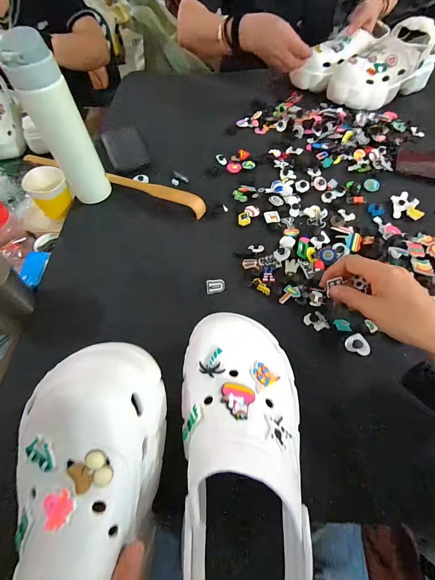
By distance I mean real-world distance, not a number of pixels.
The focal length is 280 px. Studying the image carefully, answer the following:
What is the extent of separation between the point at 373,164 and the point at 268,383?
0.499 m

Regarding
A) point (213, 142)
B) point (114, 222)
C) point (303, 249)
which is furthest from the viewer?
point (213, 142)

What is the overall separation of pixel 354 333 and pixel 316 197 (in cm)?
26.1

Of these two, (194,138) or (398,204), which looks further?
(194,138)

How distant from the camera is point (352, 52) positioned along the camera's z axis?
65.0 cm

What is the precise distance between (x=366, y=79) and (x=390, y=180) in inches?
10.51

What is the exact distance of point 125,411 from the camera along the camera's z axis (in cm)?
20.5

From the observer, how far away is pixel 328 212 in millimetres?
470

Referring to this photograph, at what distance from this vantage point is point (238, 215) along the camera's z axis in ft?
1.539

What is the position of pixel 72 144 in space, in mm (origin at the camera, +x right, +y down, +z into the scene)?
(-220, -221, 416)

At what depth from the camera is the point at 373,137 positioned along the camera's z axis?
1.875ft

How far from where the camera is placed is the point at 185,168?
549mm

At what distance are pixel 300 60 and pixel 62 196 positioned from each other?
1.843 feet

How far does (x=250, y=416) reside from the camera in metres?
0.226

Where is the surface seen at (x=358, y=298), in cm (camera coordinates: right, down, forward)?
(15.4, 0.9, 30.5)

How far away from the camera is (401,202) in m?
0.479

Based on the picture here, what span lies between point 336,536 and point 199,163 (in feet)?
2.265

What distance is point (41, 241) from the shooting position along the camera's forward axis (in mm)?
479

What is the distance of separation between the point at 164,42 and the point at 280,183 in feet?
2.841

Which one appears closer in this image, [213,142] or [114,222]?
[114,222]

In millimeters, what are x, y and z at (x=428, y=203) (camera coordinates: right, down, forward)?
(368, -151, 487)

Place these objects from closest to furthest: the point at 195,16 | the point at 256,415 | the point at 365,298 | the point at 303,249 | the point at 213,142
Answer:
the point at 256,415 → the point at 365,298 → the point at 303,249 → the point at 213,142 → the point at 195,16

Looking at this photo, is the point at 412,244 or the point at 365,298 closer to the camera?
the point at 365,298
